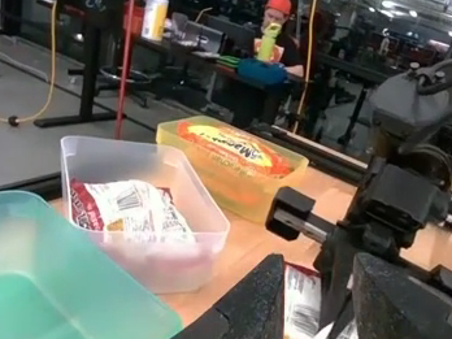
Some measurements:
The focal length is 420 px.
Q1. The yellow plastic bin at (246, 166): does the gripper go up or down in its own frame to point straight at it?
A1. down

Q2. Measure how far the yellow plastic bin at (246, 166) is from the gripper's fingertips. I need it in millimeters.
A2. around 403mm

